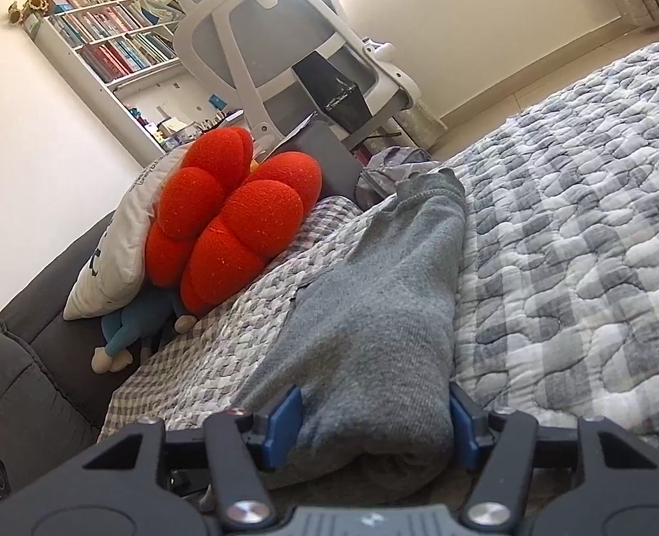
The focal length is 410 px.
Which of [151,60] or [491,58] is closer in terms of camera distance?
[151,60]

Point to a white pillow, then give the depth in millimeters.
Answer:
(113, 255), 698 millimeters

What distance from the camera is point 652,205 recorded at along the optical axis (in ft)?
0.454

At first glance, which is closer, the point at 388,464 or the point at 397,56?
the point at 388,464

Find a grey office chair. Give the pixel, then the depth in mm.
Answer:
[278, 62], 1029 mm

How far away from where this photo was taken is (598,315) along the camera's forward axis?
12.5cm

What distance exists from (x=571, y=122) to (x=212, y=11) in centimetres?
97.6

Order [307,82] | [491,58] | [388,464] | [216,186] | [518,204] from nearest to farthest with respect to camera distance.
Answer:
[388,464] → [518,204] → [216,186] → [307,82] → [491,58]

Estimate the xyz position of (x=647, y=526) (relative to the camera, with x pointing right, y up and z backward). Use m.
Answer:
(0.047, -0.039, -0.038)

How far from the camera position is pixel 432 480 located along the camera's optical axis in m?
0.114

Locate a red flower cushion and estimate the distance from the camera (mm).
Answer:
(234, 228), 635 mm

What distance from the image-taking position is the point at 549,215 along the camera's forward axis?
194mm

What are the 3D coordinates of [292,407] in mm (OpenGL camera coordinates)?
(-12, -42, -119)

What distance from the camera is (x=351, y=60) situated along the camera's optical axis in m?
1.109

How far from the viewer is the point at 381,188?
2.662 feet

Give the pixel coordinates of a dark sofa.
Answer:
[8,382]

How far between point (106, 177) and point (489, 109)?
1.835 m

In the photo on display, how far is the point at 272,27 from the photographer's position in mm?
972

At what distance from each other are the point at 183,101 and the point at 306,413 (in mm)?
2177

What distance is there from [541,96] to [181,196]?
1.649 meters

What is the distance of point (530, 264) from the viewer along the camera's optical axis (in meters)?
0.177
